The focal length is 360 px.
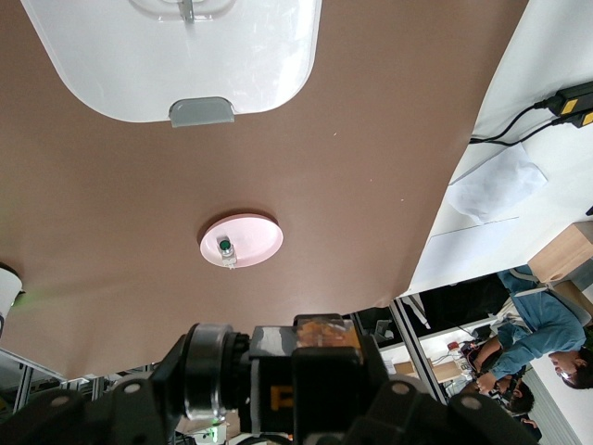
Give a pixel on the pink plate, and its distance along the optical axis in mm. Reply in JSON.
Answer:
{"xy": [242, 240], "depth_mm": 796}

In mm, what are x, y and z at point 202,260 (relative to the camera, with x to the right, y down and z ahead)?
(-225, 78, 834)

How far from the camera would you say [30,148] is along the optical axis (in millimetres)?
517

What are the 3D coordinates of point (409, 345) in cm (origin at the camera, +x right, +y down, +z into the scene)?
(36.4, 39.5, 119.0)

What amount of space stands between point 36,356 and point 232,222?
758mm

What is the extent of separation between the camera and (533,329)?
206.7 cm

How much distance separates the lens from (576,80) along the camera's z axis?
0.680 meters

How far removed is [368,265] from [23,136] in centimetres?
84.2

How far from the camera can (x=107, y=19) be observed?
28.1cm

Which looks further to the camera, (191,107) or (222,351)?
(191,107)

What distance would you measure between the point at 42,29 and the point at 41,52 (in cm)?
19.1

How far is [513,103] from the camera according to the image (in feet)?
2.247

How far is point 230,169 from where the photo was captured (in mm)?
638

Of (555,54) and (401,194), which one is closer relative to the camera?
(555,54)

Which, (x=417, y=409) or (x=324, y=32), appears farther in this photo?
(x=324, y=32)

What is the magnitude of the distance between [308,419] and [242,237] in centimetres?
68.0

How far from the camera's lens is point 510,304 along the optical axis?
2102mm

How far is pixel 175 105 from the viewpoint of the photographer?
0.350 meters
